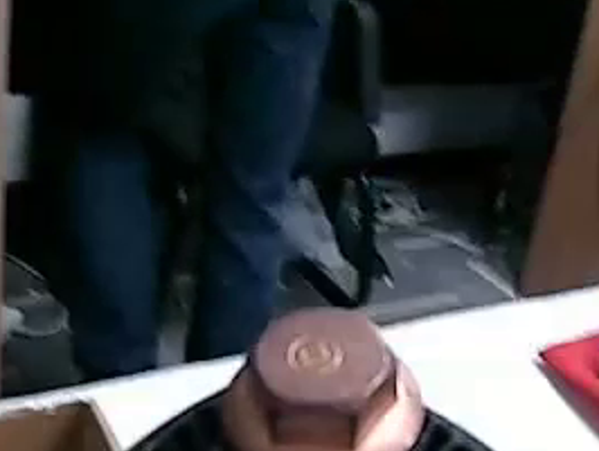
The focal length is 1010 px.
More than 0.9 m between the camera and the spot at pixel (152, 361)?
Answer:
Yes.
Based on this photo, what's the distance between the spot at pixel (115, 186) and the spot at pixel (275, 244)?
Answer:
It's about 0.24 m.
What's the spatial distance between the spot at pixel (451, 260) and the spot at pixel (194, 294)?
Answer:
The distance is about 1.08 m.
